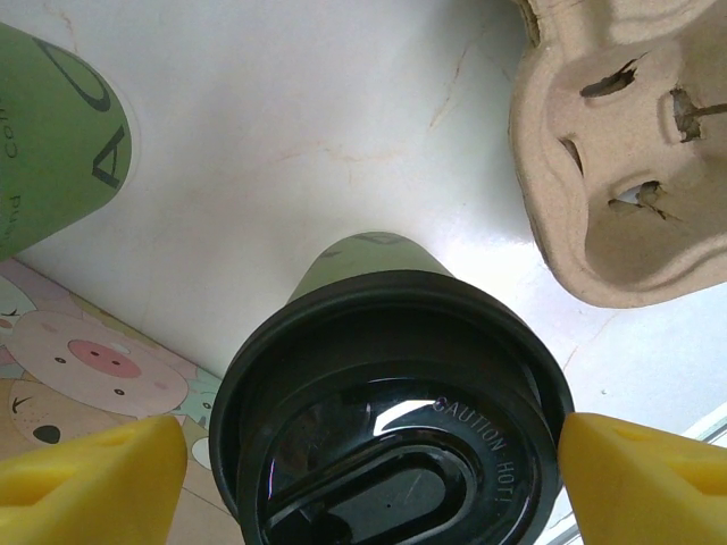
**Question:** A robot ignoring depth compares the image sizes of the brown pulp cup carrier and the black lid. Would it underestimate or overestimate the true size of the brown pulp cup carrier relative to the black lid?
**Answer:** Underestimate.

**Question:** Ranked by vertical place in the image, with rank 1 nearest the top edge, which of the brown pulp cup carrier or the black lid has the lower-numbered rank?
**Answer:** The brown pulp cup carrier.

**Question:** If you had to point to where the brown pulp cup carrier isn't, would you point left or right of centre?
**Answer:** Left.

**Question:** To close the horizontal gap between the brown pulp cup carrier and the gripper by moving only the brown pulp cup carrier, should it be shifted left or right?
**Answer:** Left.

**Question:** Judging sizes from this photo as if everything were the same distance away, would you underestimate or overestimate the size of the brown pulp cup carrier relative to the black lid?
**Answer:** Underestimate.

